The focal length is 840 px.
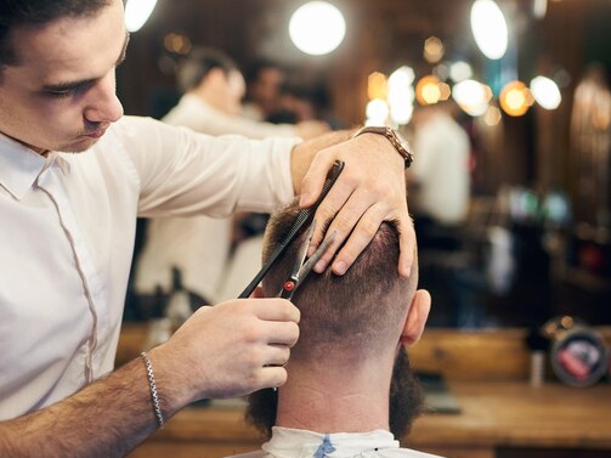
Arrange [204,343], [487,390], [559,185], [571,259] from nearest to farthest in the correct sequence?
[204,343], [487,390], [571,259], [559,185]

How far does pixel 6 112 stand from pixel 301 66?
22.5ft

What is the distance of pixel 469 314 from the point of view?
5753 mm

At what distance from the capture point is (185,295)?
10.4 ft

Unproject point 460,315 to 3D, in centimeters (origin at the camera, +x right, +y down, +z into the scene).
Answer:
(105, 58, 565)

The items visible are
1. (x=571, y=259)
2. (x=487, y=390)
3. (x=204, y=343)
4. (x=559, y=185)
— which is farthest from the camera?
(x=559, y=185)

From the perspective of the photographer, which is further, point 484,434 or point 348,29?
point 348,29

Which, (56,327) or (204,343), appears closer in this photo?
(204,343)

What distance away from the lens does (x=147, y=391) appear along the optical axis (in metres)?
1.16

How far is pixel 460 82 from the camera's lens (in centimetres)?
1103

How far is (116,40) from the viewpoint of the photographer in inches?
52.7

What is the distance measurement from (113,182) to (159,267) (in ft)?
5.20

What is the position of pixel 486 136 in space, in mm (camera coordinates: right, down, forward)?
(2864, -1461, 13220)

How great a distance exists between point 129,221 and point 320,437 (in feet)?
1.92

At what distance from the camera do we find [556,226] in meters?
8.07

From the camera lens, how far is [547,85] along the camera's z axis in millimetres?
8516

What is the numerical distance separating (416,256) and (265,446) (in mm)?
433

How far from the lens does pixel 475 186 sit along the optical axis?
12.9 meters

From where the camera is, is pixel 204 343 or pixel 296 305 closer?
pixel 204 343

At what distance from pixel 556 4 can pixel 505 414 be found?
666cm

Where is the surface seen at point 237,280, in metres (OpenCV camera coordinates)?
(-0.26, 0.20, 3.23)

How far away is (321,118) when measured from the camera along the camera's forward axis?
4.88 meters

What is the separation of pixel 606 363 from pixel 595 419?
0.47 m
